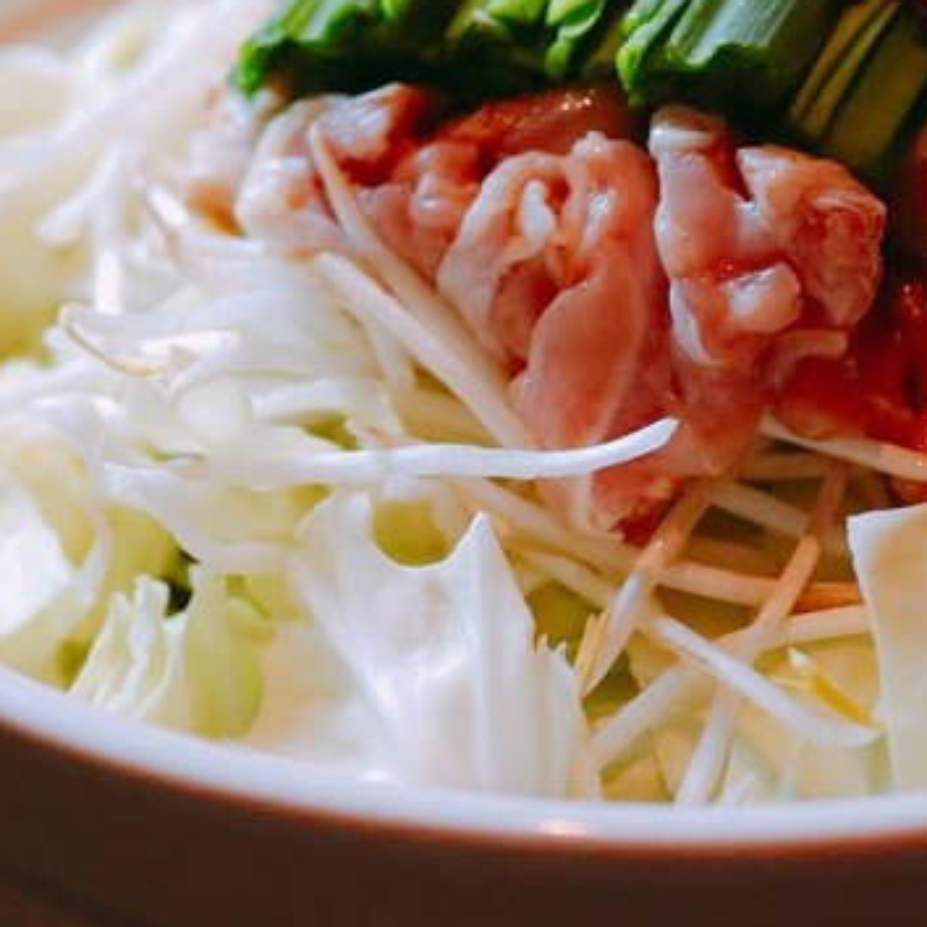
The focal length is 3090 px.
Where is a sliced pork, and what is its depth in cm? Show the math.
Pixel: (598, 260)
Edges: (263, 150), (844, 344)
Size in pixels = √((844 − 263)² + (344 − 150)²) = 613 px
Real size ≈ 8.1 cm
Depth = focal length × real size / size in pixels = 3090 × 8.1 / 613 = 40.8 cm
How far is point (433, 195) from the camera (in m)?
0.42
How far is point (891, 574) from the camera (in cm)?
38.8
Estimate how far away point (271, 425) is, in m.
0.45
